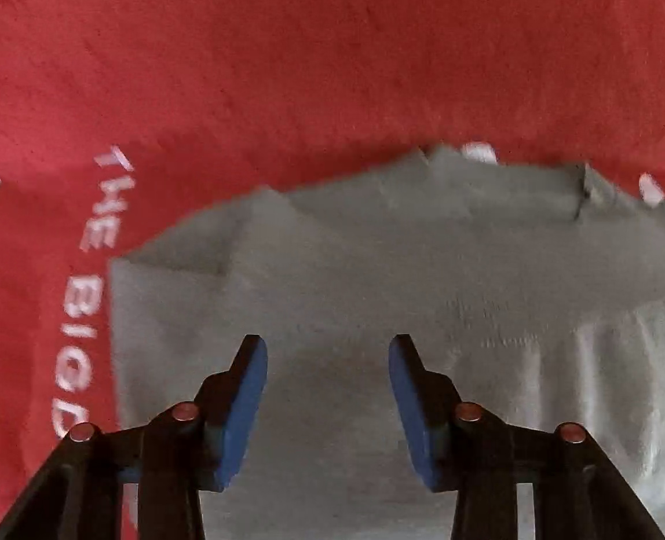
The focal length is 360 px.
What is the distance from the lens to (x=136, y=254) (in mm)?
172

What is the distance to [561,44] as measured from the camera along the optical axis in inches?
4.41

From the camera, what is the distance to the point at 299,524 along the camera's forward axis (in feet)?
0.415

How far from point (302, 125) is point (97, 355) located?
17.4cm

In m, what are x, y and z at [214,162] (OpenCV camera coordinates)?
(-0.071, -0.064, 0.201)

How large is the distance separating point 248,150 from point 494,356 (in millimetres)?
170

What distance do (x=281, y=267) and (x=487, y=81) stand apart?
134 millimetres

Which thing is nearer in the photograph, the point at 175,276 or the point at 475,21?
the point at 475,21

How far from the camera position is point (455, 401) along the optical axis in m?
0.085

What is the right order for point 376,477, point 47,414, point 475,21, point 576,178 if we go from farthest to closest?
point 576,178 > point 47,414 > point 376,477 > point 475,21

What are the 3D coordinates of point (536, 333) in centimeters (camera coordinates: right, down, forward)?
(10.2, 3.3, 15.7)

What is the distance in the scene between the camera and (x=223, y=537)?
122mm

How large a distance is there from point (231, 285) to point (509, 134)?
17.2cm

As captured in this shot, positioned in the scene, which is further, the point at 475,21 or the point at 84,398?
the point at 84,398

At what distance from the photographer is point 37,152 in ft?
0.590

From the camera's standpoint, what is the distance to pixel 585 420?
0.137m

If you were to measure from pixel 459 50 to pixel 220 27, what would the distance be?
0.329 feet

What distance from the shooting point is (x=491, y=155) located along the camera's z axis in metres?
0.198

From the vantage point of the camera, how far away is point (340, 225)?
18.2 cm

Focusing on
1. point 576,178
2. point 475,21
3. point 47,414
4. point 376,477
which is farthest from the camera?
point 576,178

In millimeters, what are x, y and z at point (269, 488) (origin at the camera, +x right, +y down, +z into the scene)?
(-26, 95, 133)

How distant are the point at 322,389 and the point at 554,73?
0.183 metres
